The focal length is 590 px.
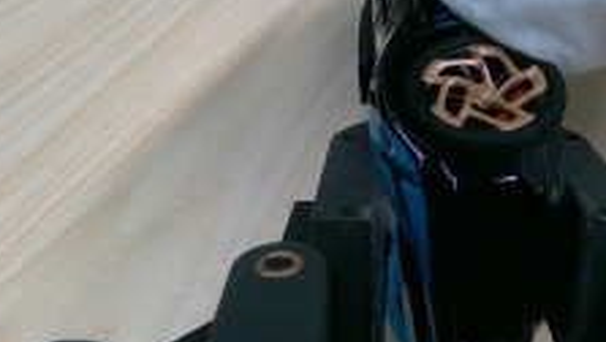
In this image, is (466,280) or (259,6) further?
(259,6)

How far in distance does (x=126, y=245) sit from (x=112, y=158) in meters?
0.028

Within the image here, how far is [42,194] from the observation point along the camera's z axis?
0.537 ft

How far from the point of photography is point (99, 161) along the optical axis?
168mm

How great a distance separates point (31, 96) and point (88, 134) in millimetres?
26

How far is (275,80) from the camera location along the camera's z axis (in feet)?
0.581

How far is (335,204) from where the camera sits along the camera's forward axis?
7.7 cm

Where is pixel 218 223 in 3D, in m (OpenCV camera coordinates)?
(-0.020, 0.013, 0.150)

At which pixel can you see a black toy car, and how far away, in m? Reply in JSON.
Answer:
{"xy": [466, 213], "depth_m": 0.076}

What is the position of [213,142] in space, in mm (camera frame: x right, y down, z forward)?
(-23, -8, 166)

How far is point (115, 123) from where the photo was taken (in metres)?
0.175

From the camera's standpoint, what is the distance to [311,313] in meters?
0.063

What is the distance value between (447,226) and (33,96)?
0.489 ft

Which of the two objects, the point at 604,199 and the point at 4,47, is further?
the point at 4,47

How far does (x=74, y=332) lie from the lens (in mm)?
139

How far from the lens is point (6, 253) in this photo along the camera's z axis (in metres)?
0.154
